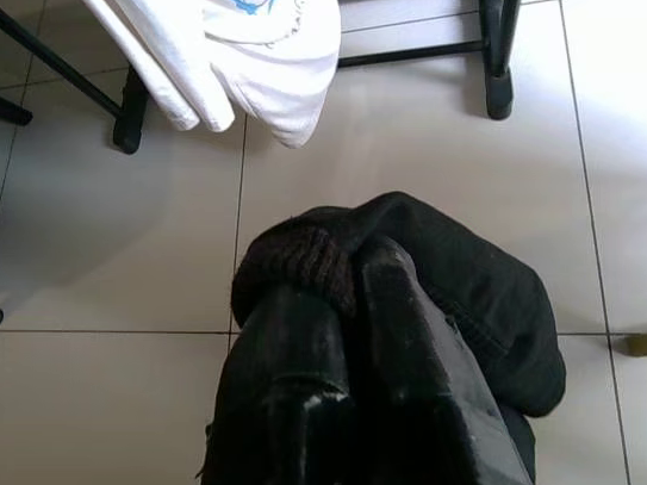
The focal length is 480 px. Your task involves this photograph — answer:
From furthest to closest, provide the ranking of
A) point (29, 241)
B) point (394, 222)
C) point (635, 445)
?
point (29, 241), point (635, 445), point (394, 222)

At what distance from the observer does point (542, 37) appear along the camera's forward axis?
0.694 metres

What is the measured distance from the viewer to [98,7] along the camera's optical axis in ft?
1.113

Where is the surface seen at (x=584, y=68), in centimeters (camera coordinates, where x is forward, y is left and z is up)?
(66.7, -36.4, 24.2)

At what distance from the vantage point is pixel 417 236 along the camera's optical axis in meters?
0.120

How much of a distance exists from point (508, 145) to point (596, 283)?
213 millimetres

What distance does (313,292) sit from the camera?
2.63 inches

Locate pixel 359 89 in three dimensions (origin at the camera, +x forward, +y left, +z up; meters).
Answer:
(0.751, -0.055, 0.239)

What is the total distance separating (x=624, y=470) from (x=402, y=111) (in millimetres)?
539

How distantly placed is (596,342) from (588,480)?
0.524 ft

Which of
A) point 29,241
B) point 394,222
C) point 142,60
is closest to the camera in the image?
point 394,222

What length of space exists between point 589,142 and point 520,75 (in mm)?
137

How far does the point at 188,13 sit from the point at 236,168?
0.421 meters

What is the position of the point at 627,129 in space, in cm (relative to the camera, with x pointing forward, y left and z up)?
(63.2, -40.0, 14.9)

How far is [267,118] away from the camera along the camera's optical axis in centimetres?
51.3

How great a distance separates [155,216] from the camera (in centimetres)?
80.6

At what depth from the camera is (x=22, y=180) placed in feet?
2.970

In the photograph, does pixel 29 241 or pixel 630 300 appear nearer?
pixel 630 300

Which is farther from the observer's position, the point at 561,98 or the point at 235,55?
the point at 561,98

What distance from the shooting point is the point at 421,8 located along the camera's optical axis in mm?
764

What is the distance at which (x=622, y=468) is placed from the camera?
1.816 ft

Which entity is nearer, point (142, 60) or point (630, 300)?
point (142, 60)

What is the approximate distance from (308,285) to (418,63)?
0.734 meters
